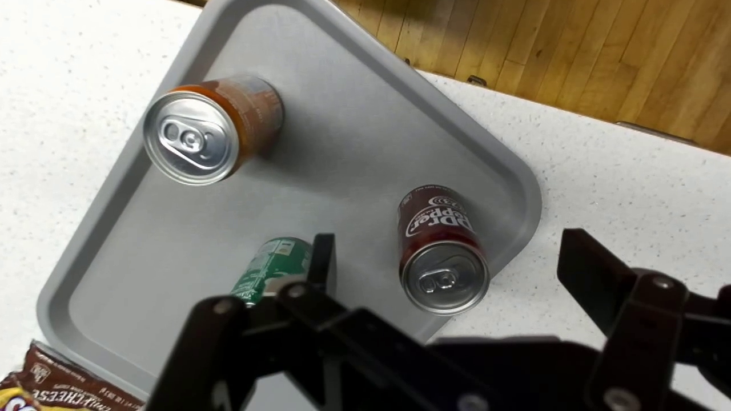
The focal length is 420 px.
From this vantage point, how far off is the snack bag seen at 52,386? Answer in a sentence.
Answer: That's 403 mm.
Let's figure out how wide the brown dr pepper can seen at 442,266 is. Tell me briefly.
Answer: Around 50 mm across.
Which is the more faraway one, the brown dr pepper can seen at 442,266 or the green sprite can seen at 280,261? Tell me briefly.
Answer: The green sprite can, by depth.
